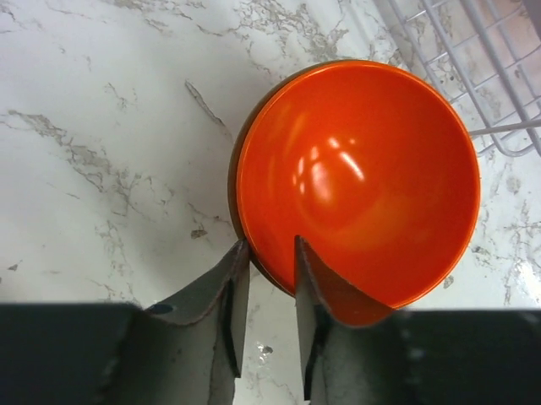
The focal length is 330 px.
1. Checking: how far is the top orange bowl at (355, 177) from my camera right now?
It's about 18.7 centimeters away.
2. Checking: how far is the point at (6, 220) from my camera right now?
It's about 20.2 centimeters away.
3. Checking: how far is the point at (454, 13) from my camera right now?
It's about 24.6 centimeters away.
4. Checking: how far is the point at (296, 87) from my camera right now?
It's about 14.4 centimeters away.
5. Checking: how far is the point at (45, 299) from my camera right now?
It's about 20.7 centimeters away.
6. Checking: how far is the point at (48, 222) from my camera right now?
It's about 20.6 centimeters away.
